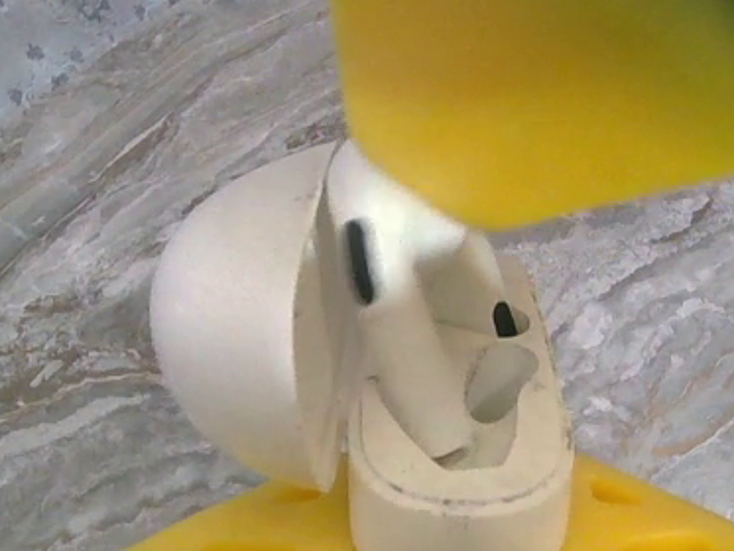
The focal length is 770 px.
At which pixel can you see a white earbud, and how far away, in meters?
(392, 315), 0.069 meters

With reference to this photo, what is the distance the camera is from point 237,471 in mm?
318

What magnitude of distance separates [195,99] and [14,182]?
119 mm

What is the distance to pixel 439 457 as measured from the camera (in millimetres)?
70

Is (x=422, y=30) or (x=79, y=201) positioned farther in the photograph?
(x=79, y=201)

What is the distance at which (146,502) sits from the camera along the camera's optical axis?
0.319m

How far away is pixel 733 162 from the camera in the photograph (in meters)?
0.039

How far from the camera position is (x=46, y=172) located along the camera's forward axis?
48.4 cm

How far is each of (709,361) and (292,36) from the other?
14.07 inches

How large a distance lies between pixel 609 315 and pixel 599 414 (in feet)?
0.156

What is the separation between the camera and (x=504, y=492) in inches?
2.40

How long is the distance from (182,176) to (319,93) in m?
0.097

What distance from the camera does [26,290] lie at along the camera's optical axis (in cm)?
41.8

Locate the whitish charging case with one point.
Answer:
[461,502]

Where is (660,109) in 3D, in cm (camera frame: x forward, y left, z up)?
(3.9, -1.5, 0.9)

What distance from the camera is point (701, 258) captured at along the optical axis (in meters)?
0.331

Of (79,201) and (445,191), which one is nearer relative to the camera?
(445,191)

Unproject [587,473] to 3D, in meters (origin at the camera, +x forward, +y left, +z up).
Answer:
(0.080, -0.023, -0.020)

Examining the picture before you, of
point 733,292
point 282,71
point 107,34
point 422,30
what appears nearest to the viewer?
point 422,30
